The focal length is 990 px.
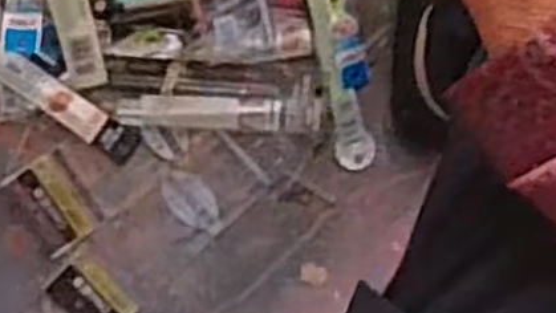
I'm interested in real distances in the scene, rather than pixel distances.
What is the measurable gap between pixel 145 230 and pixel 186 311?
0.222 feet

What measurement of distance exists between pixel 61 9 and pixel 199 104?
4.63 inches

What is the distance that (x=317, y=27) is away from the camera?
2.321 feet

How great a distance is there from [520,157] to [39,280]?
51.7 centimetres

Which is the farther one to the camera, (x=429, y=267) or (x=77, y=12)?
(x=77, y=12)

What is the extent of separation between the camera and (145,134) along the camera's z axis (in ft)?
2.339

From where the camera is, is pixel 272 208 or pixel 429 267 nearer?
pixel 429 267

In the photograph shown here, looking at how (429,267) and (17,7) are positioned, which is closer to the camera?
(429,267)

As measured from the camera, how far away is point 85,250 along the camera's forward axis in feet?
2.345

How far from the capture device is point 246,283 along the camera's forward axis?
73.1cm

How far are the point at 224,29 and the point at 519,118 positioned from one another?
0.460m

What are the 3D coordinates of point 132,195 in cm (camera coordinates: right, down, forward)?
(-10.6, 2.8, 71.5)

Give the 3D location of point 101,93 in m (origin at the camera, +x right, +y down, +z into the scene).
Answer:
(-0.127, -0.045, 0.708)

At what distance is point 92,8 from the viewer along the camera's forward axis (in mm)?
697

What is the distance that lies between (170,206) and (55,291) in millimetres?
104

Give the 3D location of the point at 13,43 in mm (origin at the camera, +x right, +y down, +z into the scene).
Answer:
(-180, -77, 670)

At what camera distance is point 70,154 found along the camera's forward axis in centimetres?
70.8

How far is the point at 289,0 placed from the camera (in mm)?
706

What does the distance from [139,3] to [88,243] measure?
6.98 inches

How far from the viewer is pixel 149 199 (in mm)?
717

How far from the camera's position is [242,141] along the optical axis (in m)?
0.717
